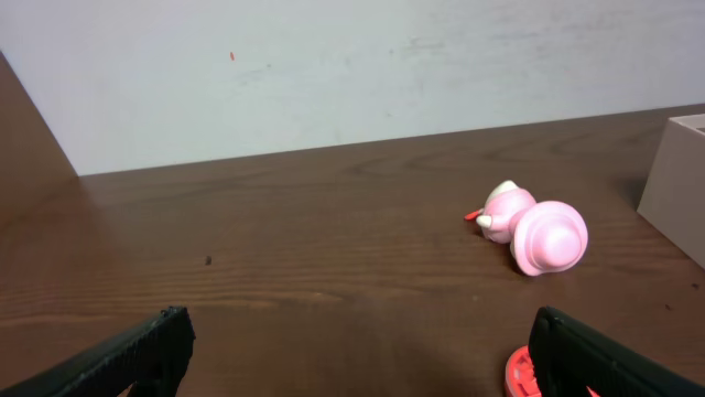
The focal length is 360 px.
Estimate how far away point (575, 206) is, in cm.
39.3
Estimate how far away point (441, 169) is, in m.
0.504
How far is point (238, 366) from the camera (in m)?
0.282
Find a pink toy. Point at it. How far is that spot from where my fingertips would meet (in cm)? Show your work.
Where the fingertips would meet: at (351, 326), depth ≈ 9.5 cm
Pink toy: at (544, 229), depth ≈ 29.3 cm
Forward = object depth − fingertip depth = 29.3 − 9.5 = 19.8 cm
Right of the fingertips ≈ 15.7 cm
Down from the fingertips ≈ -0.9 cm
Distance = √(forward² + right² + down²) = √(19.8² + 15.7² + (-0.9)²) = 25.3 cm
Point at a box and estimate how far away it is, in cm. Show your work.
Position in the image: (672, 205)
Edge pixels: (671, 118), (671, 239)
Size in pixels = 239 − 118 = 121 px
Real size ≈ 11.1 cm
Depth = focal length × real size / size in pixels = 360 × 11.1 / 121 = 33.0 cm
